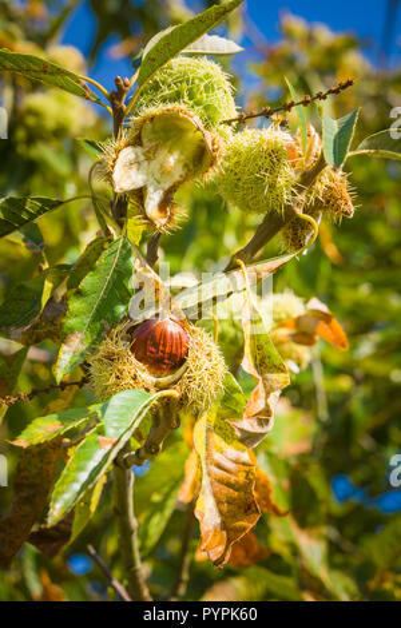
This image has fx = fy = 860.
Q: Camera distance of the chestnut tree branch near [290, 104]?
A: The camera is separated from the chestnut tree branch near [290, 104] by 41.6 centimetres.
Q: Camera distance of the spiky green chestnut burr near [159, 362]?
A: The camera is separated from the spiky green chestnut burr near [159, 362] by 41.2 centimetres.
Q: Camera distance of the point at [211, 410]?
A: The camera is separated from the point at [211, 410] by 41.7 centimetres.
Q: Camera distance of the chestnut shell casing near [161, 345]?
A: The camera is separated from the chestnut shell casing near [161, 345] by 40.7 centimetres.
Q: Camera distance of the yellowing leaf near [263, 377]?
A: The camera is separated from the yellowing leaf near [263, 377] by 41.6 centimetres.
